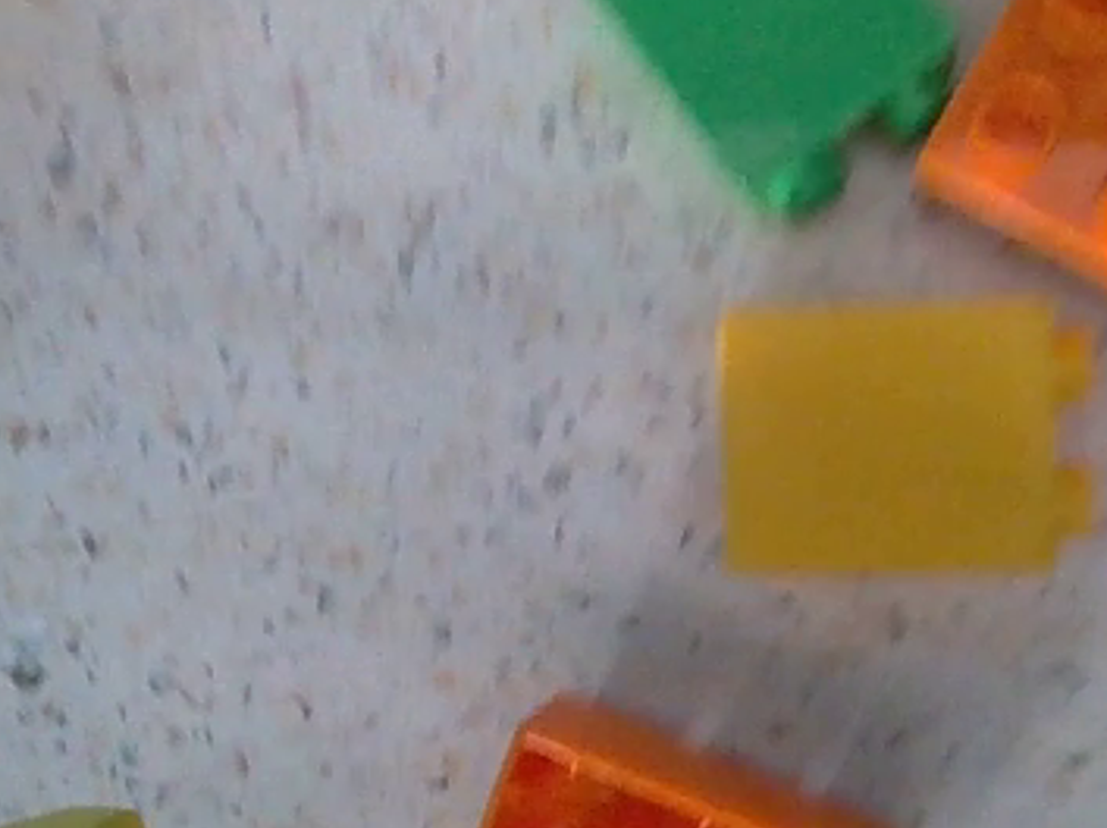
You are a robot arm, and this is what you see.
To sit in the horizontal centre of the image, should the yellow brick located at (898, 440) move right or left?
Answer:
left
Is the measured width of the yellow brick located at (898, 440) below 2.3 cm? True or false?
Answer:
false
Up or down in the image: which way must the yellow brick located at (898, 440) move to reach the green brick located at (757, 4)?
Answer:
up
